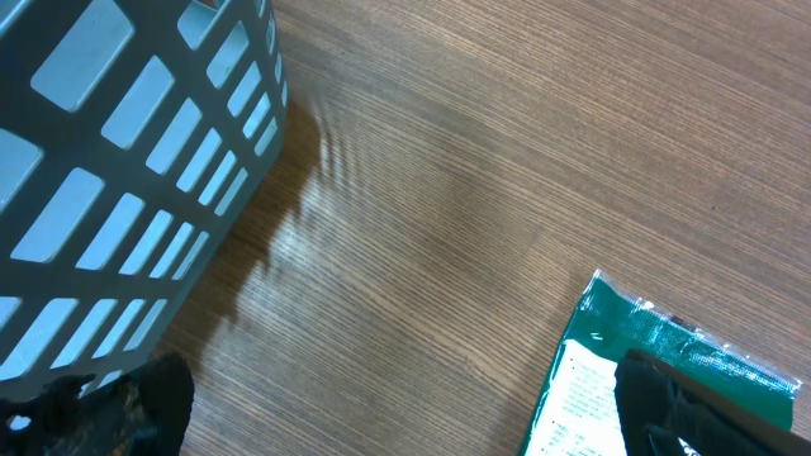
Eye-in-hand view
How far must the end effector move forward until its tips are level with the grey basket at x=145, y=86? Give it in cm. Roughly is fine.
I'd say 6 centimeters.

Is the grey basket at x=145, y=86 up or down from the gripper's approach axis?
Go up.

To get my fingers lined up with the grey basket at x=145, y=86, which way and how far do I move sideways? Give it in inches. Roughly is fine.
It's 3 inches left.

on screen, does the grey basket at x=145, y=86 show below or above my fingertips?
In the photo, the grey basket at x=145, y=86 is above the fingertips.

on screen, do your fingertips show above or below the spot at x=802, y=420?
In the image, the fingertips are above the spot at x=802, y=420.

